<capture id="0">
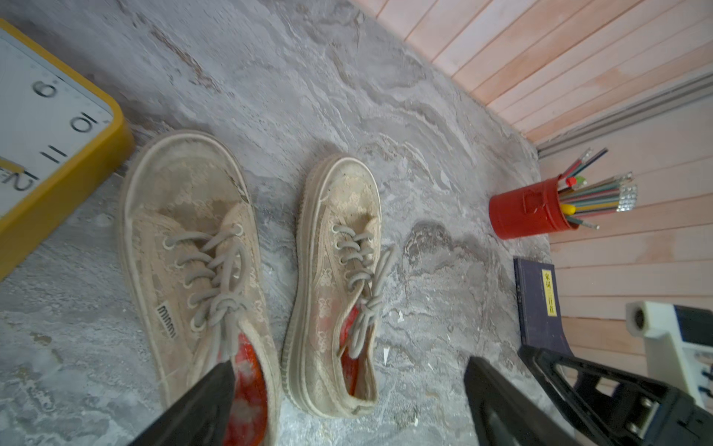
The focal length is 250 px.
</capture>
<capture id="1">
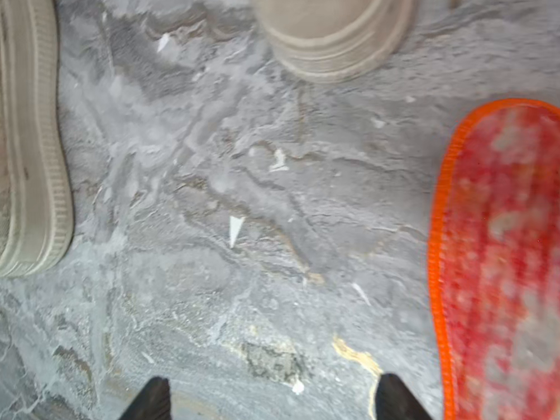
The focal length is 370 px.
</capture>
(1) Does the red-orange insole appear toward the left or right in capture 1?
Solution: Right.
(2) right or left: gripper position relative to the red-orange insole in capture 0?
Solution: Right.
